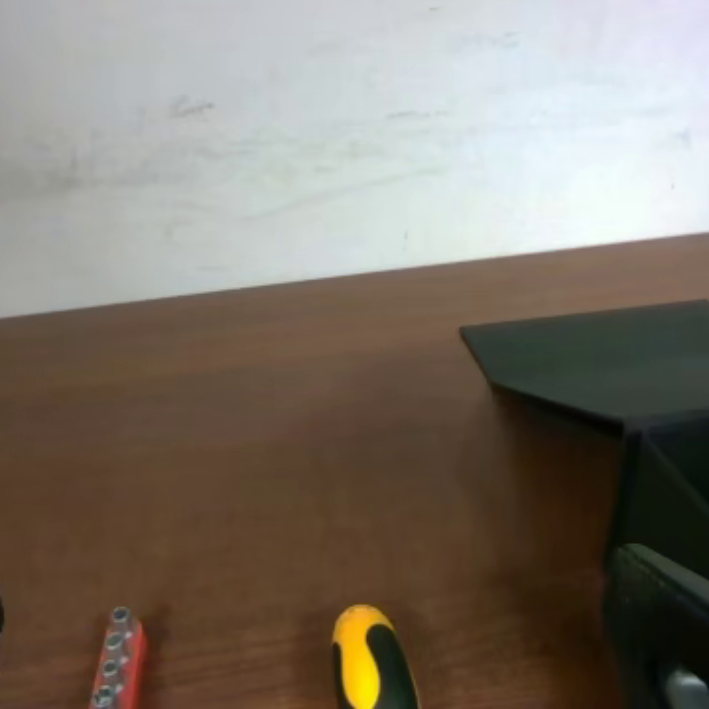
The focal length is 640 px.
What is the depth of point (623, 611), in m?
0.091
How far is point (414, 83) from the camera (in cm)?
56.0
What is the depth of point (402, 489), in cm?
36.5
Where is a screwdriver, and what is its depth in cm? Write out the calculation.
Location: (367, 627)
Edges: (333, 662), (404, 654)
Size in pixels = sqrt((404 - 333)^2 + (662 - 654)^2) = 71 px
Actual size: about 2.7 cm
Distance from the camera = focal length * actual size / size in pixels = 640 * 2.7 / 71 = 24.3 cm
